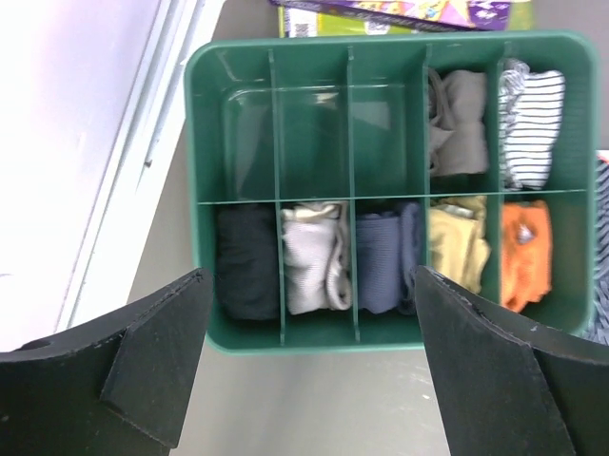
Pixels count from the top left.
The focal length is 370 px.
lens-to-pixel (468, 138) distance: 30.4 centimetres
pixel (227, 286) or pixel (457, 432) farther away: Pixel (227, 286)
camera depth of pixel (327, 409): 38.0 centimetres
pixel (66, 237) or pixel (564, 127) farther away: Pixel (66, 237)
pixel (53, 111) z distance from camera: 29.0 centimetres
